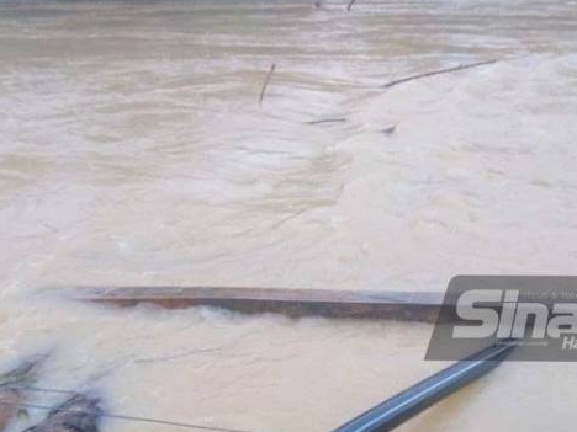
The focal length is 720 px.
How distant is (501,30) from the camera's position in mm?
17049

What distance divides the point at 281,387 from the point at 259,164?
340 centimetres

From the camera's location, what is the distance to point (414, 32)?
16.7 meters

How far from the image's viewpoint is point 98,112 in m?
8.55

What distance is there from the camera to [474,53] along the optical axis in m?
13.2

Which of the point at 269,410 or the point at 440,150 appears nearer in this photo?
the point at 269,410

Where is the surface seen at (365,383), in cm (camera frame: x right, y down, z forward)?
(33, 72, 313)

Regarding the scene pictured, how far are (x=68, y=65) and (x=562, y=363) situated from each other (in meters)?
10.7

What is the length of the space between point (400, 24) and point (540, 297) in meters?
16.2

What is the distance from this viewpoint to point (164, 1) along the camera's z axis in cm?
2857

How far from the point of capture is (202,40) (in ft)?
51.0

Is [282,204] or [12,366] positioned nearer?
[12,366]

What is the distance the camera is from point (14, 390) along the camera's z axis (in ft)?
9.95

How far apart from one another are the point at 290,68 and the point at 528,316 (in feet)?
28.4

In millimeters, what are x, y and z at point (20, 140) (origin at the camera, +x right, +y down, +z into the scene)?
(-2669, -750, 7249)

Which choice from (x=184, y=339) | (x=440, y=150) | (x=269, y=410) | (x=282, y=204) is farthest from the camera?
(x=440, y=150)

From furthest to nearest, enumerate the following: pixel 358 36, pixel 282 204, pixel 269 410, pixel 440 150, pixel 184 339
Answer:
pixel 358 36 > pixel 440 150 > pixel 282 204 > pixel 184 339 > pixel 269 410

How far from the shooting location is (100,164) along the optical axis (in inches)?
252

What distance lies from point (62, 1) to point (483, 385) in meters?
29.2

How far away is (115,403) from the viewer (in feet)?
9.89

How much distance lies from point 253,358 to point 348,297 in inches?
23.8

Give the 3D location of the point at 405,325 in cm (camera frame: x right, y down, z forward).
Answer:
(57, 54, 354)

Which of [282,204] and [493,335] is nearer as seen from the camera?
[493,335]
